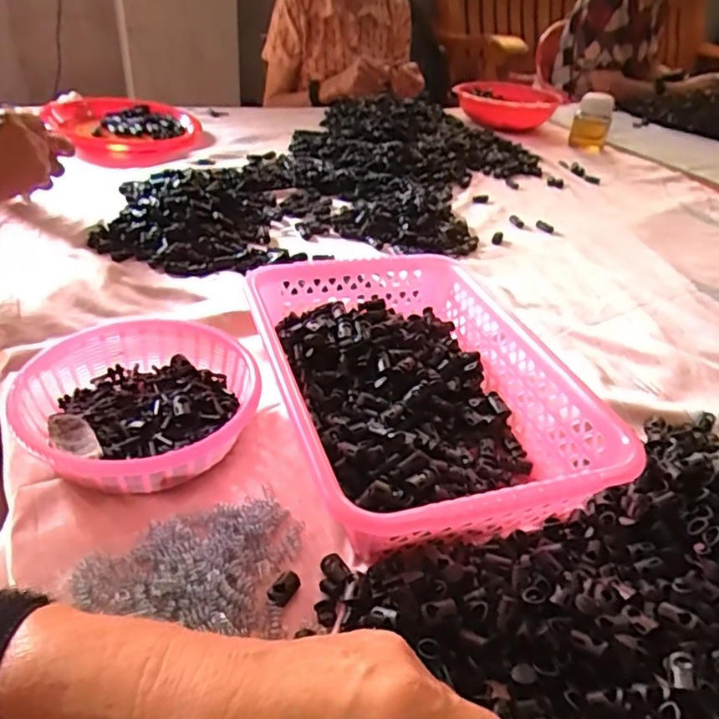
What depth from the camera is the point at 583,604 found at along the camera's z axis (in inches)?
13.24

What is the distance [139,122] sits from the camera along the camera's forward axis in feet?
3.322

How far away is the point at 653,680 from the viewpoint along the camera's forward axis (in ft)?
0.999

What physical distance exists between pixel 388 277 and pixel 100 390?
0.279m

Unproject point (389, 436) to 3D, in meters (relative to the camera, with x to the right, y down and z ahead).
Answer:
(0.021, 0.054, 0.410)

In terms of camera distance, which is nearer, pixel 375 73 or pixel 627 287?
pixel 627 287

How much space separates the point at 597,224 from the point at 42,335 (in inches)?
30.51

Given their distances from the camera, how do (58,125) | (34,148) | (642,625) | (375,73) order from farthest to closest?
(375,73) → (58,125) → (34,148) → (642,625)

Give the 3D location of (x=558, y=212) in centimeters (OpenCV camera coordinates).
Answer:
(31.7, -23.4, 93.3)

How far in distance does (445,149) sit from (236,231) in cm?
47.6

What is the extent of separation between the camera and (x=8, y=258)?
2.175 feet

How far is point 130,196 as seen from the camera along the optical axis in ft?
2.587

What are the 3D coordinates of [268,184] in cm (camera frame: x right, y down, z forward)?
(-13.6, -26.2, 87.5)

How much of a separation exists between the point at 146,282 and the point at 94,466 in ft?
1.033

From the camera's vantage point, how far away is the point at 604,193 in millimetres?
1023

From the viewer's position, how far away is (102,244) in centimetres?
68.9

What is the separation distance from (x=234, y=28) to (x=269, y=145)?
1.580 meters

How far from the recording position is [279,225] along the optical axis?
2.570 feet

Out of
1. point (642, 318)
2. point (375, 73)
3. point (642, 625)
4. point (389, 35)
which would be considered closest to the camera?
point (642, 625)

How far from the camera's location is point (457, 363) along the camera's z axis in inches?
20.51

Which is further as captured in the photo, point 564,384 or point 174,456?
point 564,384

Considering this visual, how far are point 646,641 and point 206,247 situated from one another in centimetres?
56.9

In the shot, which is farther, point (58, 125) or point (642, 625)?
point (58, 125)
